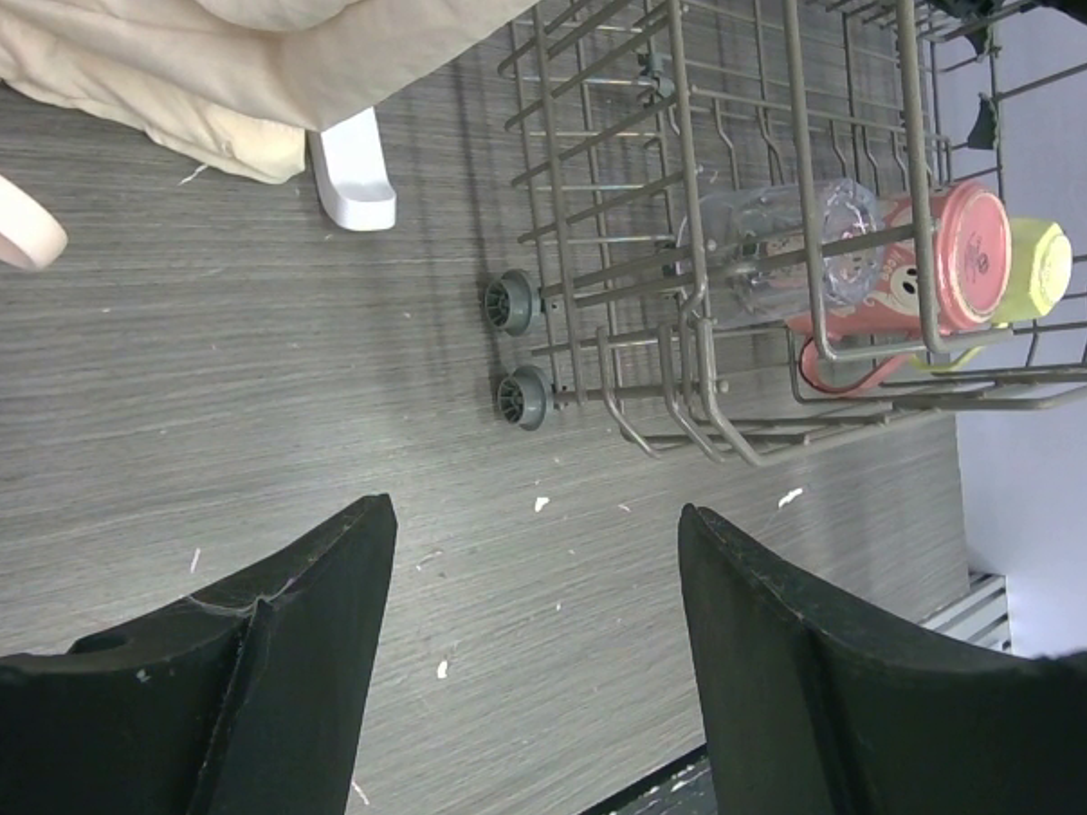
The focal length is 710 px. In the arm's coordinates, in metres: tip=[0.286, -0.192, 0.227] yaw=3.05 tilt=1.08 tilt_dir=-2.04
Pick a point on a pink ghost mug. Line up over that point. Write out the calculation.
Pink ghost mug: at (970, 242)
Spot straight below the gripper: (272, 497)
Offset right in the image ≈ 0.339 m
Offset up in the image ≈ 0.151 m
Image right, in the arm's axes = (cos(yaw), sin(yaw)) = (cos(3.05), sin(3.05)) = (-0.996, 0.091)
Image up, in the arm's axes = (-sin(yaw), cos(yaw)) = (-0.091, -0.996)
Move = offset right × image right + offset up × image up = 0.339 × (-0.996, 0.091) + 0.151 × (-0.091, -0.996) = (-0.351, -0.120) m
Target = tip + move = (0.286, -0.192) + (-0.351, -0.120) = (-0.065, -0.312) m
Distance to move = √((-0.351)² + (-0.120)²) = 0.371 m
Lined up to begin with (within 0.02 m)? 0.371 ≥ 0.02, so no
